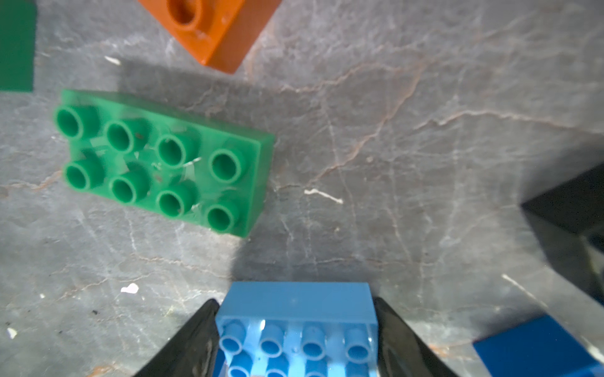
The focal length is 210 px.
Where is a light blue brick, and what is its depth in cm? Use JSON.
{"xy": [294, 329], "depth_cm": 7.8}
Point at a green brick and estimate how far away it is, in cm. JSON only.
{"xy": [177, 164], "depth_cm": 6.1}
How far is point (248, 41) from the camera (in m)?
0.065
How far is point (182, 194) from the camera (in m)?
0.065
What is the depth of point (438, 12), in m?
0.061
